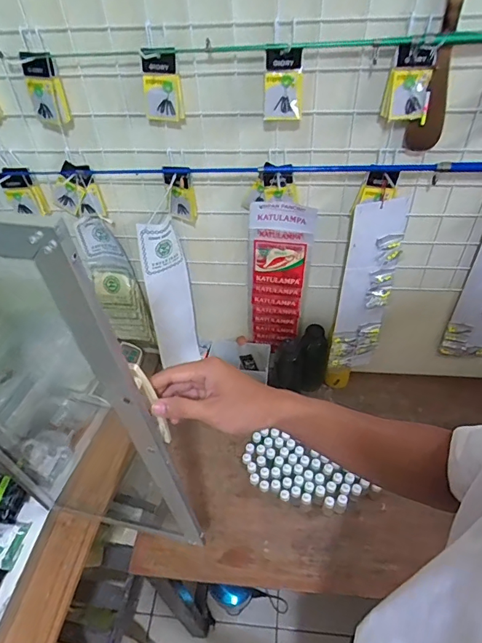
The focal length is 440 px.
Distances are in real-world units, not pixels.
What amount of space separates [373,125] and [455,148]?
5.14 inches

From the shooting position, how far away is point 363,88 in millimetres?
644

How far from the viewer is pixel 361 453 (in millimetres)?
502

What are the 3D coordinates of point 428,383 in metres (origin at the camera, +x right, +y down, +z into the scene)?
(0.452, 0.149, 1.069)

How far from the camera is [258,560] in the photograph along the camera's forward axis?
0.818m

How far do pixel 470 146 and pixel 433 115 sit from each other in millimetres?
81

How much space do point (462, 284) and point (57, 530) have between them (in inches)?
34.14

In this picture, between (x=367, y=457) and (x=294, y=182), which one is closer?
(x=367, y=457)

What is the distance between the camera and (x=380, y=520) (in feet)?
2.785

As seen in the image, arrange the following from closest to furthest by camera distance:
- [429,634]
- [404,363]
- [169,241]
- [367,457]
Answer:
1. [429,634]
2. [367,457]
3. [169,241]
4. [404,363]

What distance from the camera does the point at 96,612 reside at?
1129 mm

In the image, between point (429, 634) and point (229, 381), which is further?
point (229, 381)

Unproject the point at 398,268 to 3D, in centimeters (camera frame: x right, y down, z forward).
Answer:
(29.0, -9.7, 82.0)

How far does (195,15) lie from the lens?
0.580 metres

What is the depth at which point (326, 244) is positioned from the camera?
81.4 centimetres

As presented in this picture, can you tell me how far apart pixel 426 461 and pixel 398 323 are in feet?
1.505

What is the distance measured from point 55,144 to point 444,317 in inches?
31.28

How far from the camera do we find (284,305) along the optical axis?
35.89 inches

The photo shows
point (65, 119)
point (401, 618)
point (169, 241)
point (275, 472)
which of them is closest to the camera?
point (401, 618)

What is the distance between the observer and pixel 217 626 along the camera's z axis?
1348 millimetres

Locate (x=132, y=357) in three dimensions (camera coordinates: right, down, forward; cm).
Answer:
(-25.4, 8.4, 104.1)

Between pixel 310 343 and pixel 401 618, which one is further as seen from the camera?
pixel 310 343

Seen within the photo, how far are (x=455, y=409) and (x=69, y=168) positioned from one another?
944 mm
